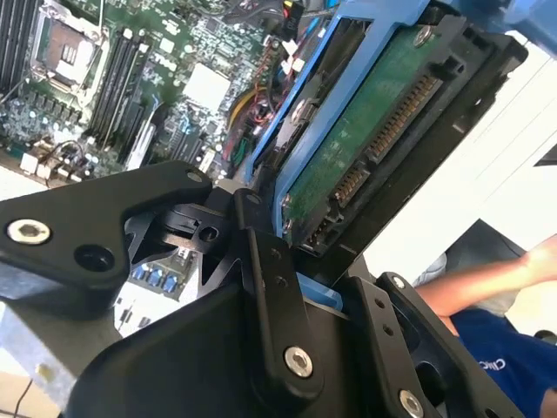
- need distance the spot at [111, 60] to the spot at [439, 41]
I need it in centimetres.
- 44 centimetres
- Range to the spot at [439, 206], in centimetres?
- 55 centimetres
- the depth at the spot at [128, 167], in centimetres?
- 41 centimetres
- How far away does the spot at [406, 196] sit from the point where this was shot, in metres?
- 0.09 metres
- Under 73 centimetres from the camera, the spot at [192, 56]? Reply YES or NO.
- YES
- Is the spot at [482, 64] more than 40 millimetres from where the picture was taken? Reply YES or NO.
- YES
